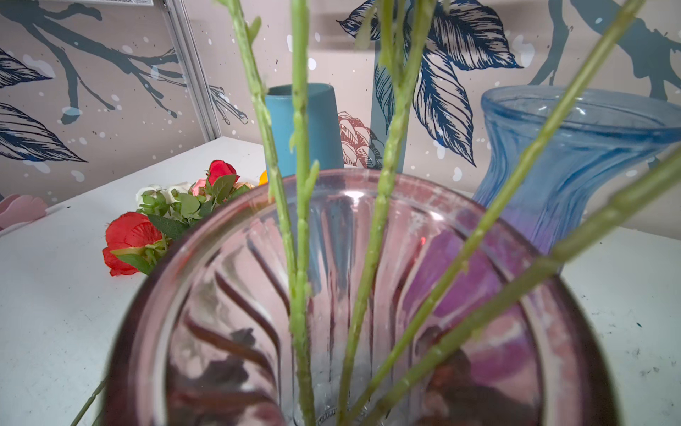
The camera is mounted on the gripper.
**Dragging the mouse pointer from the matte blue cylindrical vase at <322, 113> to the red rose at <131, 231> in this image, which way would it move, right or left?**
left

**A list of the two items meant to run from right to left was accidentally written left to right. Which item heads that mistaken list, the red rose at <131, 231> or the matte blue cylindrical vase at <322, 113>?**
the red rose

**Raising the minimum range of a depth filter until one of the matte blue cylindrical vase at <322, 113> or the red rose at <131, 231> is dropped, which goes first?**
the matte blue cylindrical vase

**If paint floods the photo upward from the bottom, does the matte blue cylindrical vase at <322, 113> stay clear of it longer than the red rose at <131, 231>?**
yes

